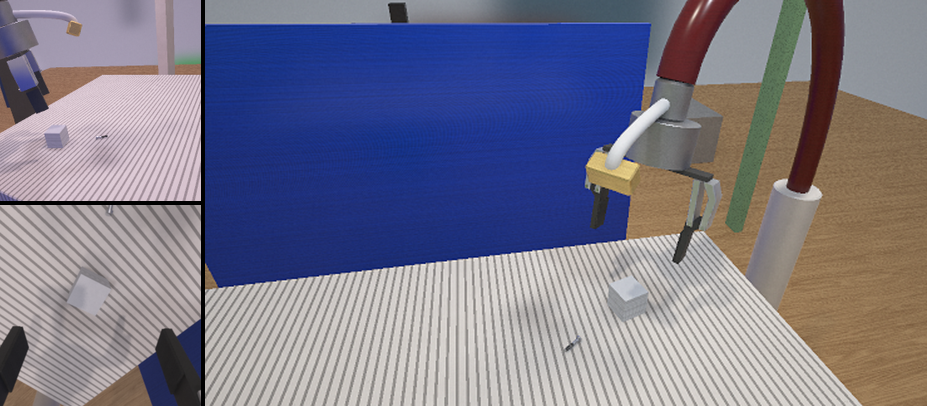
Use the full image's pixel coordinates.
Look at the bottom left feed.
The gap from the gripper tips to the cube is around 7.0 cm.
